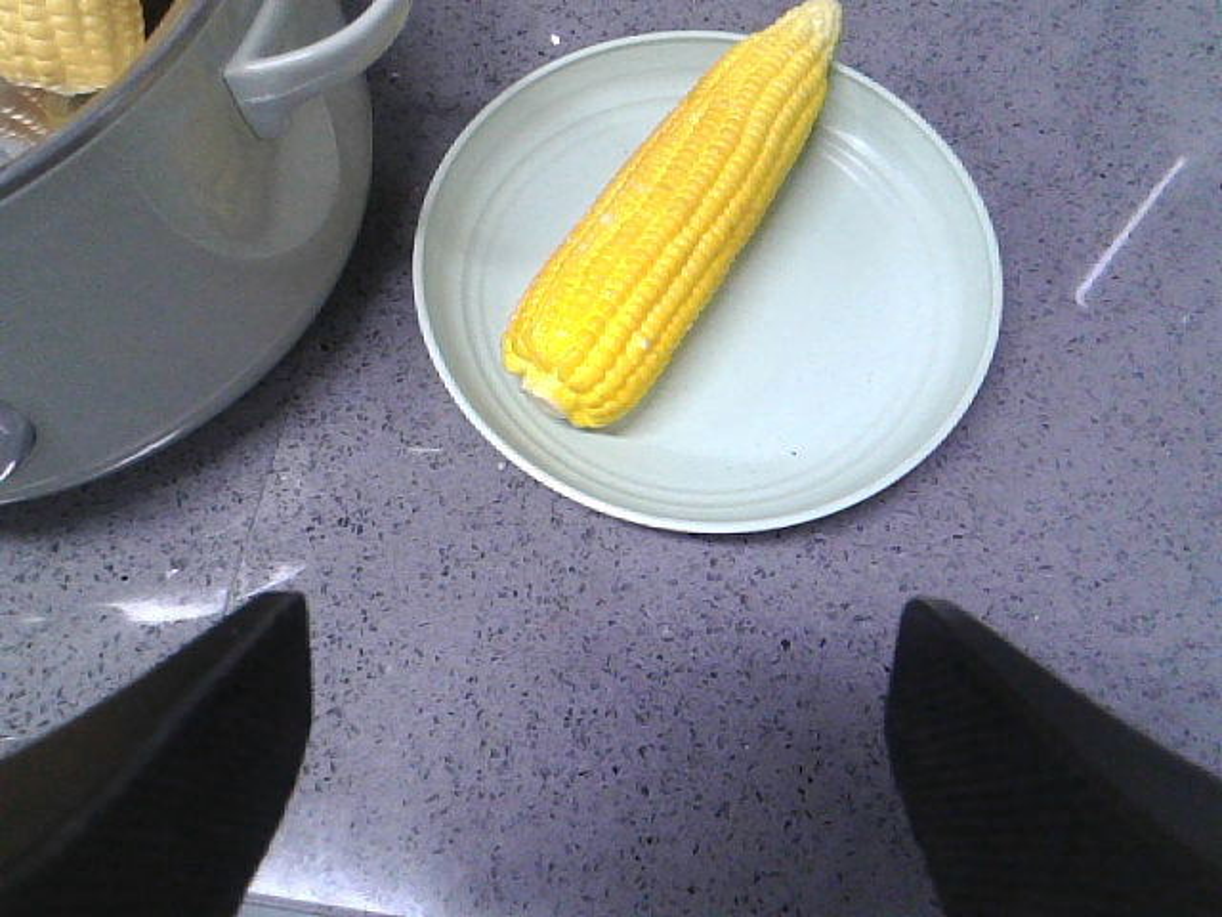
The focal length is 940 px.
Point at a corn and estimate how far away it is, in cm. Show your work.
Position in the image: (600, 323)
Opposite edges: (631, 161), (745, 241)
Size in pixels = √((745 − 631)² + (241 − 161)²) = 139 px
Physical size ≈ 4.6 cm
Distance from the camera = focal length × physical size ÷ size in pixels = 940 × 4.6 ÷ 139 = 31.1 cm
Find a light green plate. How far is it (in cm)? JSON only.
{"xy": [837, 354], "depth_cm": 32.7}
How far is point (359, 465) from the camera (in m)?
0.32
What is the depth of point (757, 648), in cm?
29.5
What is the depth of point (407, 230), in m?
0.36
